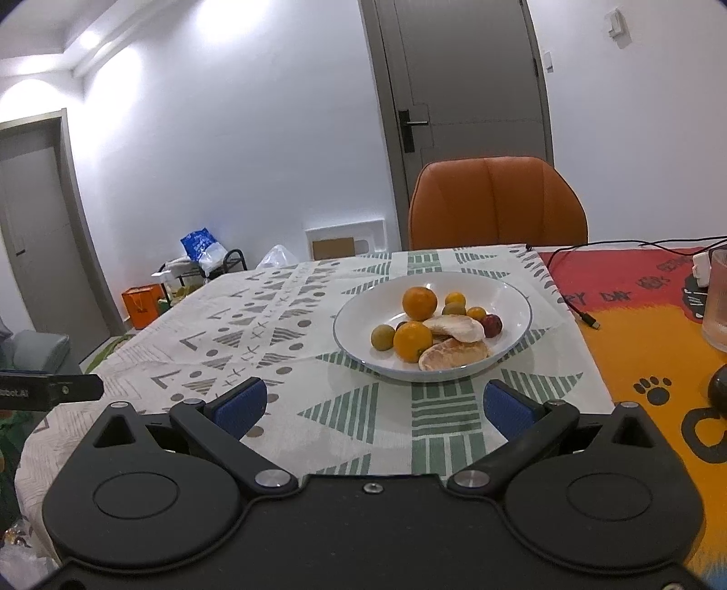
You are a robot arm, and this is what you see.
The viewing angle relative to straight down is 66°.
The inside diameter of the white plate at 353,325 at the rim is 19 centimeters.
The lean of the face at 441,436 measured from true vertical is 90°.
